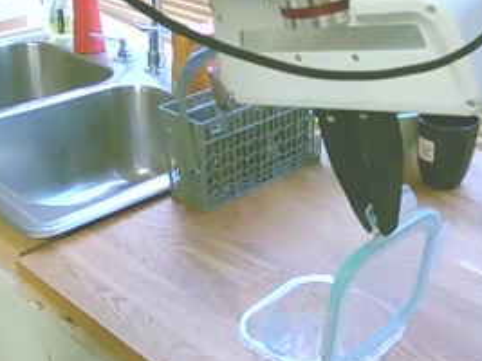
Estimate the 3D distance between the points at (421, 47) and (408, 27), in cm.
1.3
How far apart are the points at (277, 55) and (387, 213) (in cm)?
12.9
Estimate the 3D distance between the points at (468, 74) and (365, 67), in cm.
6.8
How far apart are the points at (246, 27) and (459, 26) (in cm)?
15.9
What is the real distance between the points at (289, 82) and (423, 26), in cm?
11.3
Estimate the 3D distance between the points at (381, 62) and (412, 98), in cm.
2.7
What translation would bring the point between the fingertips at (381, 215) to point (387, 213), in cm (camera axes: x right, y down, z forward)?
0.2, -0.1, -1.8
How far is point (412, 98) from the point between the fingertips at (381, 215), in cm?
11.4
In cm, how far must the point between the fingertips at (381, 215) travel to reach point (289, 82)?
11.5
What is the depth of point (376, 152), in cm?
46.3
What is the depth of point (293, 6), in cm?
42.0
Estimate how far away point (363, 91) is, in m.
0.434
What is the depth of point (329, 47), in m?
0.434
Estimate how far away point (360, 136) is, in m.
0.465
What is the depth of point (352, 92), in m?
0.440
